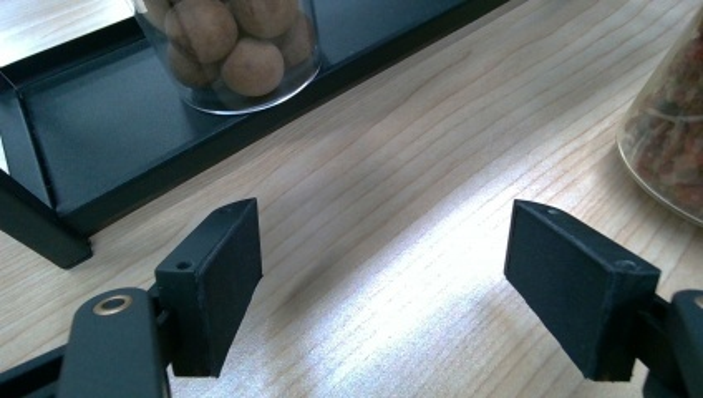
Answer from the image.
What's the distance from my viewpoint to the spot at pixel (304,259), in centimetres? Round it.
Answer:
I'd estimate 11cm.
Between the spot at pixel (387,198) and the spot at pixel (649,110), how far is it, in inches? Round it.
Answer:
My estimate is 3in.
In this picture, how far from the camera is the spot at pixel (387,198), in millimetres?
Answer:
Around 125mm.
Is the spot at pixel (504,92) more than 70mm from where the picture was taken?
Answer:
yes
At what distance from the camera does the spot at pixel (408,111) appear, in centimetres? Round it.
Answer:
Roughly 15cm from the viewpoint.
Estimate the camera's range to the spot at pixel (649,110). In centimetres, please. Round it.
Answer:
It's about 11cm away.
